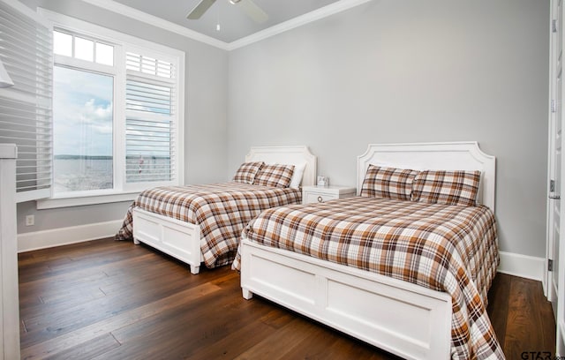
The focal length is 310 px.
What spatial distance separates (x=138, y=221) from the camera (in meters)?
3.52

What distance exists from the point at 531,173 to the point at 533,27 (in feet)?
3.92

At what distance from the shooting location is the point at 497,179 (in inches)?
109

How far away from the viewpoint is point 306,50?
4.09 m

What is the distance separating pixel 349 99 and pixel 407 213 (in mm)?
1955

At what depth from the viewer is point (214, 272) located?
9.03 ft

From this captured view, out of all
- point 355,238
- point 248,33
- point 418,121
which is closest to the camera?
point 355,238

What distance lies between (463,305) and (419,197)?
1.49 m

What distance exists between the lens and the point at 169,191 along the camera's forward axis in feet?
10.6

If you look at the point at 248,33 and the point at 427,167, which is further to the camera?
the point at 248,33

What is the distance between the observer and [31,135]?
121 inches

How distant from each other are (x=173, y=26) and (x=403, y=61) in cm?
307

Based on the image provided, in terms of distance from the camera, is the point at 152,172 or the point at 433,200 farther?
the point at 152,172

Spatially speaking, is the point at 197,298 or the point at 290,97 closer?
the point at 197,298

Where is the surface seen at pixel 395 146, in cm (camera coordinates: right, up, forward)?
(119, 35, 330)

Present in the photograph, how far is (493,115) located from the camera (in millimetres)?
2754

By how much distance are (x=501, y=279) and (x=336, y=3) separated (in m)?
3.33

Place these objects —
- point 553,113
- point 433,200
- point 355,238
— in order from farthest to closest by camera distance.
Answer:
1. point 433,200
2. point 553,113
3. point 355,238

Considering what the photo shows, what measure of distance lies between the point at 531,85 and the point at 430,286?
223cm

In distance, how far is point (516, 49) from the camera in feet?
8.70

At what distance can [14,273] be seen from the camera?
1.11 metres

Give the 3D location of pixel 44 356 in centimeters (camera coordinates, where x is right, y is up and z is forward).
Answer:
(-118, -88, 156)

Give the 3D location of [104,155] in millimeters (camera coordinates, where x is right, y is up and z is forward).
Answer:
(-2188, 299, 3855)
